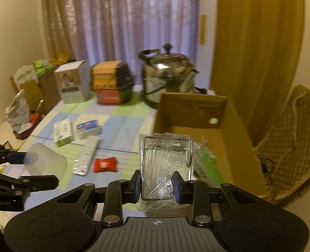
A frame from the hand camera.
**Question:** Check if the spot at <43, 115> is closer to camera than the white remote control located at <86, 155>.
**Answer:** no

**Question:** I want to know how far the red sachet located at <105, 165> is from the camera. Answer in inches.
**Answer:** 15.6 in

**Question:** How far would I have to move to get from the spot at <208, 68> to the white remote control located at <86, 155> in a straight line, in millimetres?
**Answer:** 730 mm

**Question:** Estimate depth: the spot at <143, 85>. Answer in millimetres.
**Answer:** 622 mm

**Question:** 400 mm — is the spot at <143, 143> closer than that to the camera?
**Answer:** yes

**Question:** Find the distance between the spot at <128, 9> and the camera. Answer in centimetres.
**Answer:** 119.8 cm

